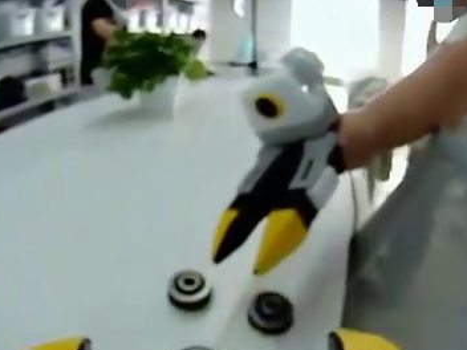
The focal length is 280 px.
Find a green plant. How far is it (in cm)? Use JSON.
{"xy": [139, 60], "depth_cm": 74.5}
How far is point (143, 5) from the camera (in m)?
2.786
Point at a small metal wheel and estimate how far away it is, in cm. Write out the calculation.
Pixel: (190, 293)
Edge pixels: (170, 281), (208, 300)
Apparent size = √((208 - 170)² + (300 - 281)²) = 42 px
Actual size ≈ 4.1 cm
Distance = focal length · actual size / apparent size = 280 · 4.1 / 42 = 27.3 cm
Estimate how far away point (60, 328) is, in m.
0.231
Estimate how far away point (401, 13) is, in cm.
313.3
